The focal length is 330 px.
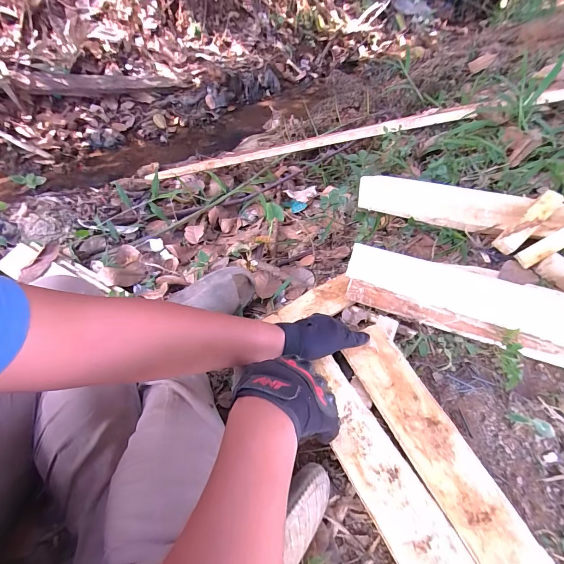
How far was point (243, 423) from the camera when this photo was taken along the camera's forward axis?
0.271 meters

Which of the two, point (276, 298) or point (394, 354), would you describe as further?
point (276, 298)

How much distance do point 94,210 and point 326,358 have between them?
865 mm

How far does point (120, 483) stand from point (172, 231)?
2.584ft

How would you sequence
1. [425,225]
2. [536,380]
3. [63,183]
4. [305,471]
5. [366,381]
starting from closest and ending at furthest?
[305,471]
[366,381]
[536,380]
[425,225]
[63,183]

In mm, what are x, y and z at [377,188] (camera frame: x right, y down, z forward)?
(238, -235, 816)

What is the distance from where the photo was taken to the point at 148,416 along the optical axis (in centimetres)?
41.5

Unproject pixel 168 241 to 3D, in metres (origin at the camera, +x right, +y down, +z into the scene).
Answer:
(-0.345, -0.124, 0.985)

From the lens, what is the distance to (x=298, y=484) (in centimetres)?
39.4

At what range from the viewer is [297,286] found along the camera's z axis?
74.7cm

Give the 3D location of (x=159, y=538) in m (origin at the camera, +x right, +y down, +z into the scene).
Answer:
(-0.108, 0.225, 0.285)

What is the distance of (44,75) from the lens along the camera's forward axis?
154.4cm

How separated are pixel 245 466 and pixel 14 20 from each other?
242.9 cm

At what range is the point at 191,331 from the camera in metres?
0.376

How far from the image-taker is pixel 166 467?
1.122ft

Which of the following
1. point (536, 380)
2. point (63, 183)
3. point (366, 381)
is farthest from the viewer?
point (63, 183)

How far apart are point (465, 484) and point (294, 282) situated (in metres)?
0.471

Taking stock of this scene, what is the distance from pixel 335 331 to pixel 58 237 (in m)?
0.859

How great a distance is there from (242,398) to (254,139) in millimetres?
1638

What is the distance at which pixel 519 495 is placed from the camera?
1.628 feet

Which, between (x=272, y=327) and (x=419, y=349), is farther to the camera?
(x=419, y=349)

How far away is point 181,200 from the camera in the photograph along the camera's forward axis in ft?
3.688

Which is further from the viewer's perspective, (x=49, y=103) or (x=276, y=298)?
(x=49, y=103)
